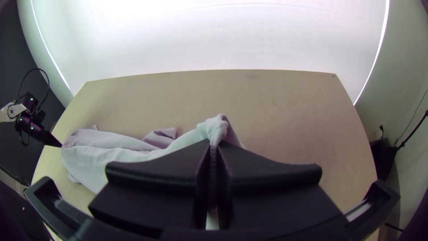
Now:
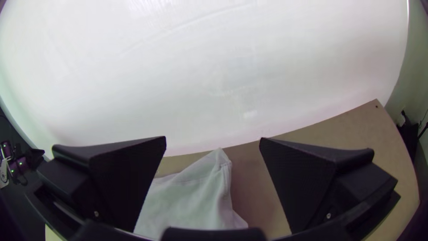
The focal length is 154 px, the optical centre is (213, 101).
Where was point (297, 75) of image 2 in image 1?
[282, 41]
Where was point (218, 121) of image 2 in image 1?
[239, 54]
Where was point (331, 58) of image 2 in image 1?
[302, 38]
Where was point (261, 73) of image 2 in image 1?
[265, 35]
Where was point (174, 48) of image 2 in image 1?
[232, 13]
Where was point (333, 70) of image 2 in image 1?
[303, 45]
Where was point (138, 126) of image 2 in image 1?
[194, 48]
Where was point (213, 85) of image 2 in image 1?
[243, 34]
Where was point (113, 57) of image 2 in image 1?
[201, 8]
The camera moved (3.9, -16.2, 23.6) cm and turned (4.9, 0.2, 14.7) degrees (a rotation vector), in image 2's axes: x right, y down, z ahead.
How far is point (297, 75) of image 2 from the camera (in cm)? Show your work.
Match in image 1: (282, 41)
Lens distortion: too large to triangulate
Estimated depth ≈ 20.2 cm
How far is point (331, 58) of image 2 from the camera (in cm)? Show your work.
Match in image 1: (302, 38)
Lens distortion: too large to triangulate
Estimated depth ≈ 18.0 cm
